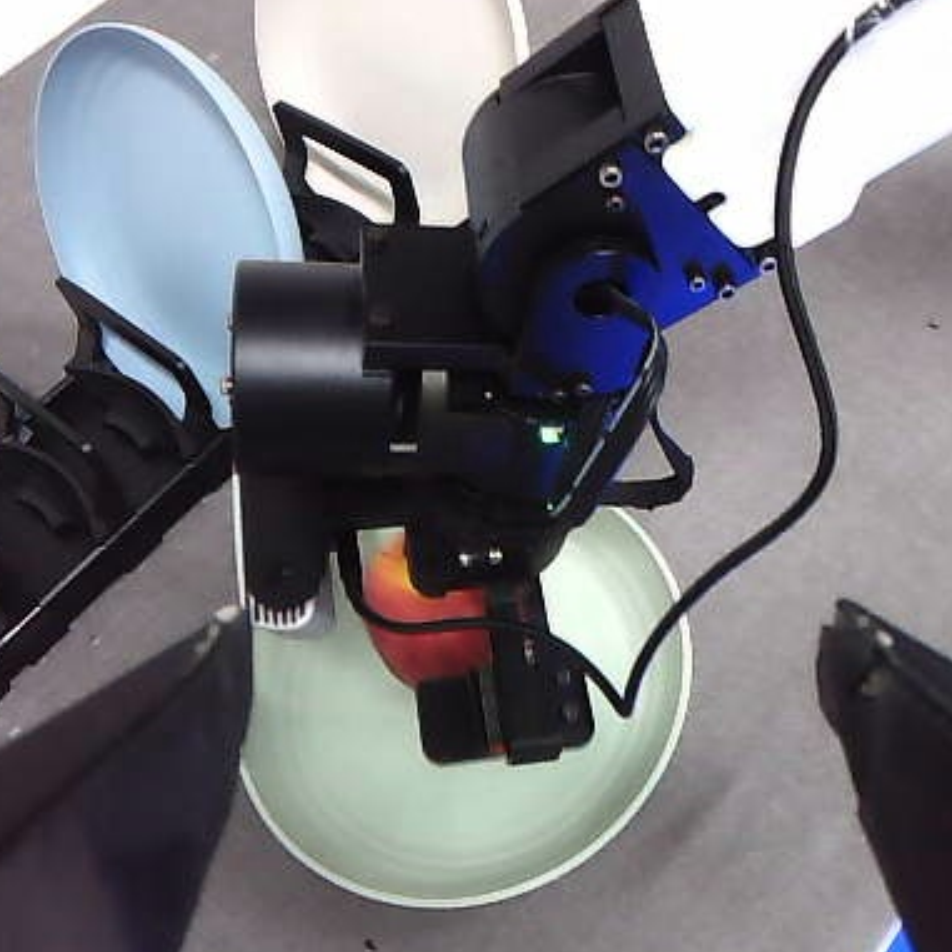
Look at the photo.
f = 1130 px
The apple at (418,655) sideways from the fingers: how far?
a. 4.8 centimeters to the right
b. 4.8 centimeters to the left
b
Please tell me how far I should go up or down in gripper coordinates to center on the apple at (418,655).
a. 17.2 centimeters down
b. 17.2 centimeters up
a
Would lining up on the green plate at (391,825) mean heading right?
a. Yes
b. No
b
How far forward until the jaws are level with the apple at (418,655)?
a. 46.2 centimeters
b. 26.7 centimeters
b
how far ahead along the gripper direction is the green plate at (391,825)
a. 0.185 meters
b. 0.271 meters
b
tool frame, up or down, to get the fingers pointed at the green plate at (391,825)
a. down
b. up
a
